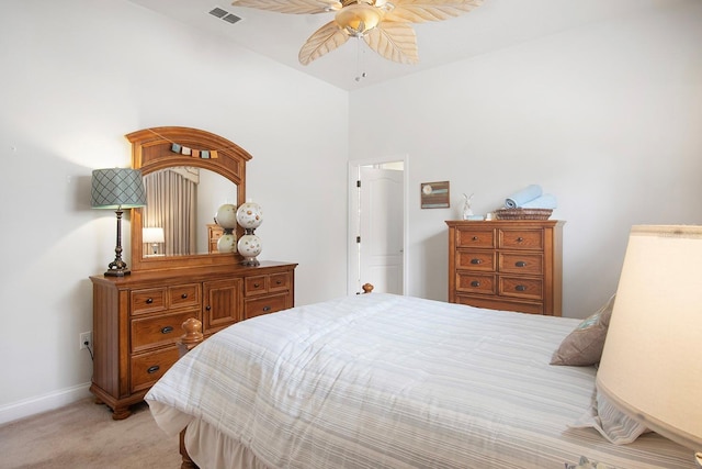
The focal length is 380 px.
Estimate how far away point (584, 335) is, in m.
1.250
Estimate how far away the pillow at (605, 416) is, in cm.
87.0
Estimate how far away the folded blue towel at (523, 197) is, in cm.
332.6
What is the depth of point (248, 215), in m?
3.516
